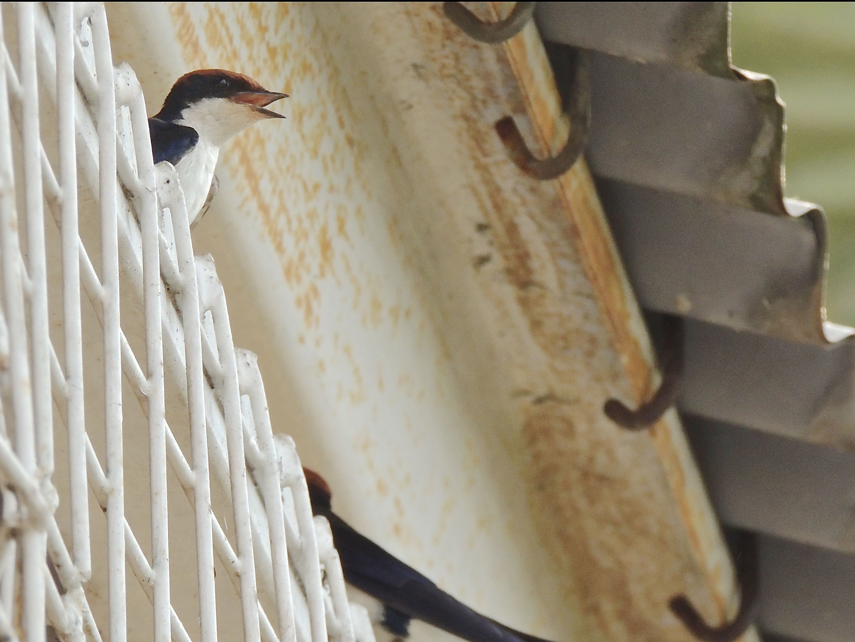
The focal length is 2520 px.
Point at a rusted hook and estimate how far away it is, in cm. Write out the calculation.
Location: (575, 131)
Edges: (524, 171), (588, 56)
Apparent size = sqrt((588 - 524)**2 + (171 - 56)**2) = 132 px
True size ~ 3.6 cm
Distance = focal length * true size / apparent size = 2520 * 3.6 / 132 = 68.7 cm
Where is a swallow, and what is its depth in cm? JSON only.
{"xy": [443, 614], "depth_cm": 69.0}
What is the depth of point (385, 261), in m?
0.736
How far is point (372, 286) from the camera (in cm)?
72.9
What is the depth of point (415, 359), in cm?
75.5
